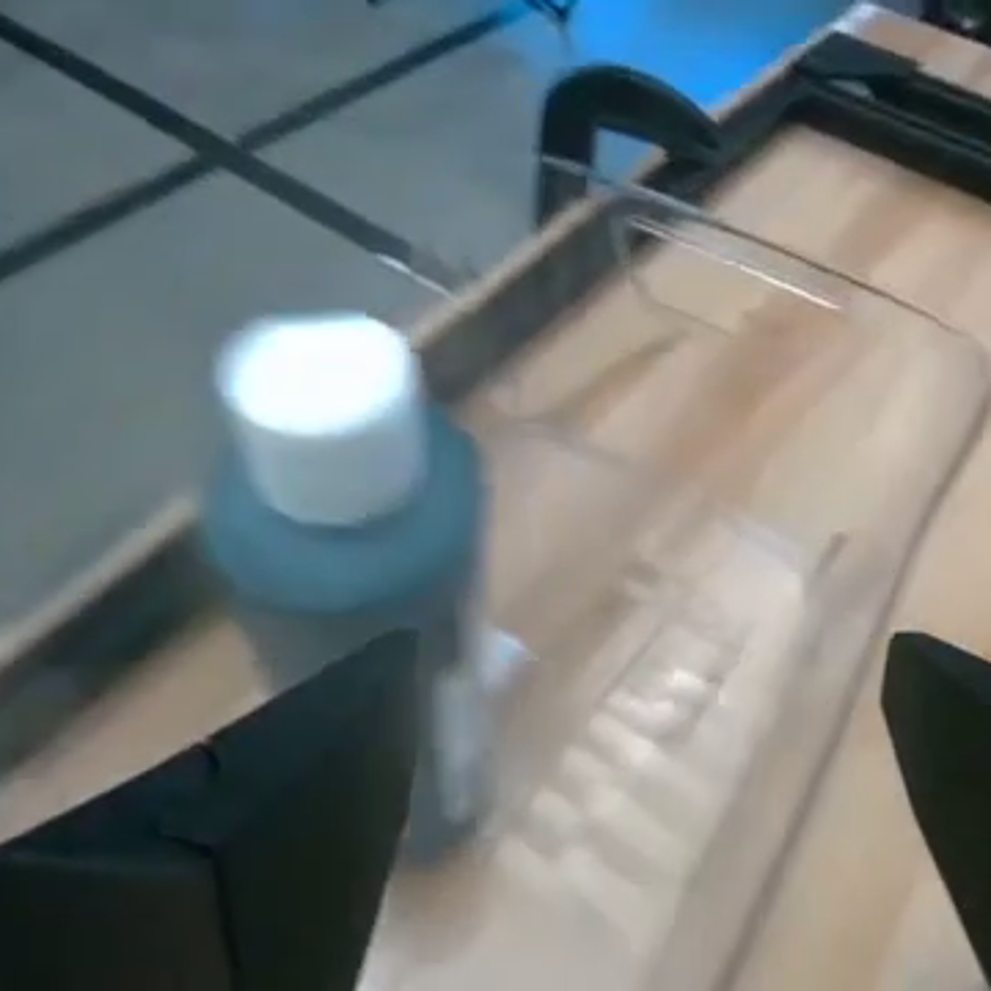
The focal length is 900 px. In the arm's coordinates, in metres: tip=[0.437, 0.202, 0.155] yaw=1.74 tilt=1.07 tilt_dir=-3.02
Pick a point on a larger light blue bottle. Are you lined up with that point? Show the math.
Larger light blue bottle: at (345, 507)
Spot straight below the gripper: (587, 988)
Error right in the image: about -0.048 m
Error up in the image: about 0.035 m
Image right, in the arm's axes = (cos(yaw), sin(yaw)) = (cos(1.74), sin(1.74)) = (-0.168, 0.986)
Image up, in the arm's axes = (-sin(yaw), cos(yaw)) = (-0.986, -0.168)
Move = error right * image right + error up * image up = -0.048 * (-0.168, 0.986) + 0.035 * (-0.986, -0.168) = (-0.026, -0.053) m
Target = tip + move = (0.437, 0.202) + (-0.026, -0.053) = (0.411, 0.149) m
Distance to move = sqrt((-0.026)^2 + (-0.053)^2) = 0.059 m
Lined up (within 0.02 m)? 0.059 >= 0.02, so no
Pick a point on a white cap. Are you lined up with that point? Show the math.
White cap: at (320, 373)
Spot straight below the gripper: (587, 988)
Error right in the image: about -0.051 m
Error up in the image: about 0.045 m
Image right, in the arm's axes = (cos(yaw), sin(yaw)) = (cos(1.74), sin(1.74)) = (-0.168, 0.986)
Image up, in the arm's axes = (-sin(yaw), cos(yaw)) = (-0.986, -0.168)
Move = error right * image right + error up * image up = -0.051 * (-0.168, 0.986) + 0.045 * (-0.986, -0.168) = (-0.036, -0.058) m
Target = tip + move = (0.437, 0.202) + (-0.036, -0.058) = (0.401, 0.144) m
Distance to move = sqrt((-0.036)^2 + (-0.058)^2) = 0.068 m
Lined up (within 0.02 m)? 0.068 >= 0.02, so no
